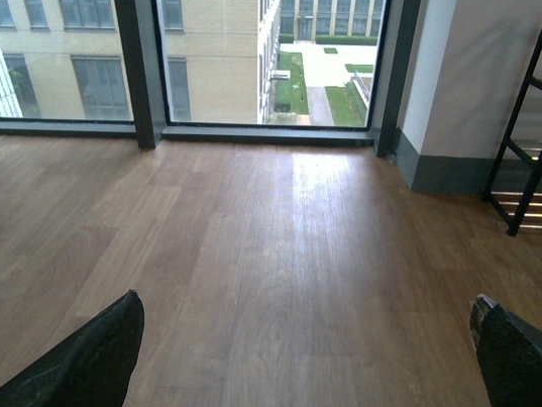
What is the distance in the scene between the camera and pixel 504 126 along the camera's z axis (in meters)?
1.124

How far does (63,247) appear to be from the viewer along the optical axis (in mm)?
941

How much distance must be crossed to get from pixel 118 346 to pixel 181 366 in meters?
0.634

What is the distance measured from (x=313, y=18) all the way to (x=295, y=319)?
3.668ft

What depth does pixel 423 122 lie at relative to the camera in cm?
116.8

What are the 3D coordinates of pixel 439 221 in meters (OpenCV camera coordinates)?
(0.438, 0.048, 1.047)

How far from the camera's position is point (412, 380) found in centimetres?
63.8

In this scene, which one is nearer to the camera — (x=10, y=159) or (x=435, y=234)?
(x=435, y=234)

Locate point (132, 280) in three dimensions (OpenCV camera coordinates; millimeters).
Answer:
(-293, 162, 842)

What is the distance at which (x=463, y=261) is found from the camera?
0.905 metres

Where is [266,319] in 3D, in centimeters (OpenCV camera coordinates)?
(-0.8, 21.8, 74.8)

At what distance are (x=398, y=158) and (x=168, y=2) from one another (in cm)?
96.8

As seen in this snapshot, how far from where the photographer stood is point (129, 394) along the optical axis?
0.612 meters

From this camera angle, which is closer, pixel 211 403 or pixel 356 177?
pixel 211 403

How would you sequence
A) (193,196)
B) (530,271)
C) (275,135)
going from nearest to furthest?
1. (530,271)
2. (193,196)
3. (275,135)

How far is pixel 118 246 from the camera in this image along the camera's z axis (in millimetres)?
946

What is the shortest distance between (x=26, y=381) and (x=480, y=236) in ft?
3.550

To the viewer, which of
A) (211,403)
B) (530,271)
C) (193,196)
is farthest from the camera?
(193,196)

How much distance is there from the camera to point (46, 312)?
0.760 metres

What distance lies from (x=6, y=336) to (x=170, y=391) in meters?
0.334

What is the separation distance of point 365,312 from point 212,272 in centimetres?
33.0

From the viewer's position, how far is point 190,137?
1526 millimetres

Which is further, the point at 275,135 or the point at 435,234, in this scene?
the point at 275,135
